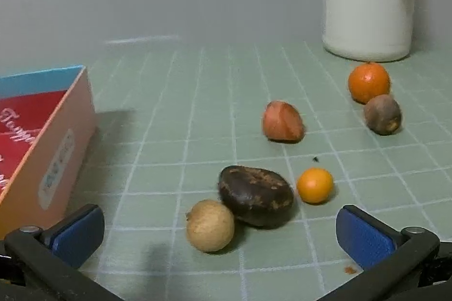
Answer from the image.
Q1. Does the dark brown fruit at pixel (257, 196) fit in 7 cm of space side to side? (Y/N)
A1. Y.

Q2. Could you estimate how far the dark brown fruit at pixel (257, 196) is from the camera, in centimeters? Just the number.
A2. 18.1

